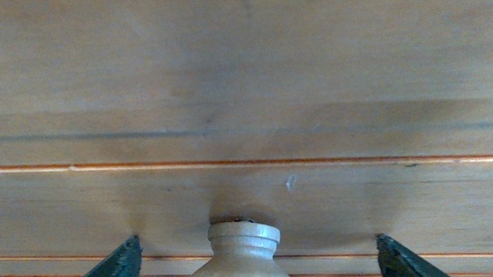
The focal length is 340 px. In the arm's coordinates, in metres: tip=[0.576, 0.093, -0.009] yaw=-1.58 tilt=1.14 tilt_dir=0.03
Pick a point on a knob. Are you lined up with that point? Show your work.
Knob: at (243, 275)
Spot straight below the gripper: (253, 242)
Error right in the image ≈ -0.002 m
Error up in the image ≈ -0.015 m
Image right, in the arm's axes = (cos(yaw), sin(yaw)) = (cos(-1.58), sin(-1.58)) = (-0.009, -1.000)
Image up, in the arm's axes = (-sin(yaw), cos(yaw)) = (1.000, -0.009)
Move = error right × image right + error up × image up = -0.002 × (-0.009, -1.000) + (-0.015) × (1.000, -0.009) = (-0.015, 0.002) m
Target = tip + move = (0.576, 0.093) + (-0.015, 0.002) = (0.561, 0.095) m
Distance to move = √((-0.015)² + 0.002²) = 0.015 m
Lined up (within 0.02 m)? 0.015 < 0.02, so yes
